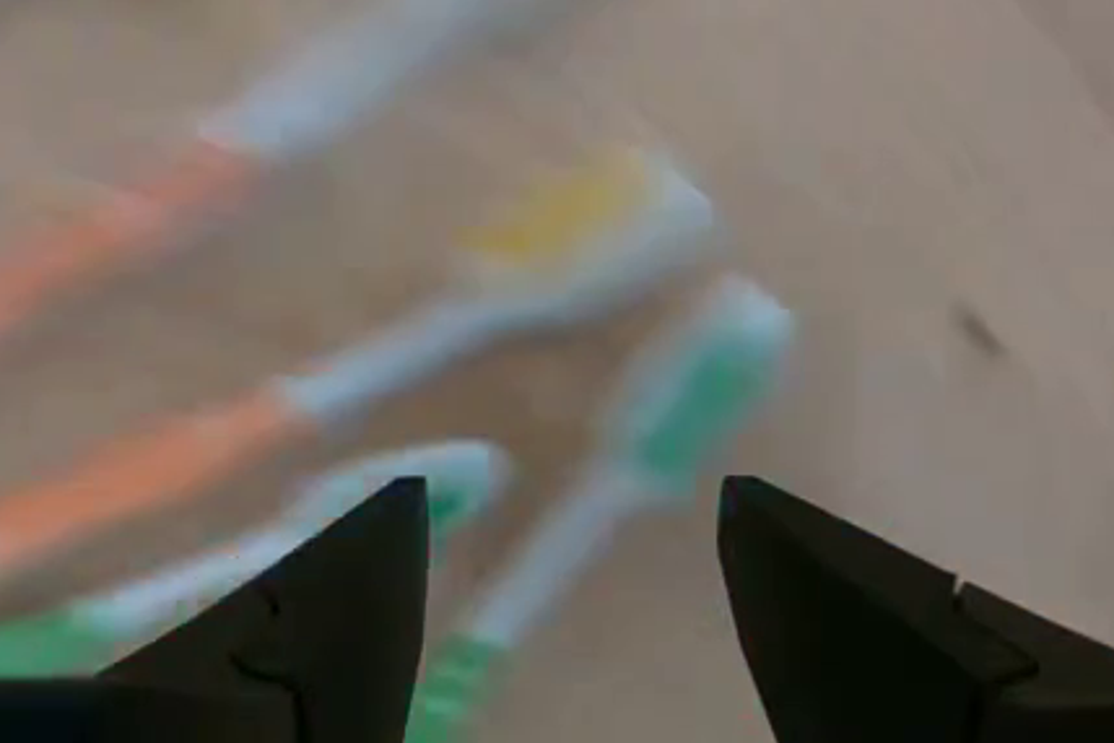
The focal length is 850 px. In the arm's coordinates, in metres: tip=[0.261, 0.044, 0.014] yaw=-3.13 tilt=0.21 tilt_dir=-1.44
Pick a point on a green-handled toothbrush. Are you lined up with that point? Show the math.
Green-handled toothbrush: pixel (699, 385)
Spot straight below the gripper: (564, 462)
Offset right in the image ≈ 0.020 m
Offset up in the image ≈ 0.013 m
Image right, in the arm's axes = (cos(yaw), sin(yaw)) = (cos(-3.13), sin(-3.13)) = (-1.000, -0.012)
Image up, in the arm's axes = (-sin(yaw), cos(yaw)) = (0.012, -1.000)
Move = offset right × image right + offset up × image up = 0.020 × (-1.000, -0.012) + 0.013 × (0.012, -1.000) = (-0.020, -0.013) m
Goal = tip + move = (0.261, 0.044) + (-0.020, -0.013) = (0.241, 0.031) m
Length of the move = √((-0.020)² + (-0.013)²) = 0.024 m
Lined up (within 0.02 m)? 0.024 ≥ 0.02, so no
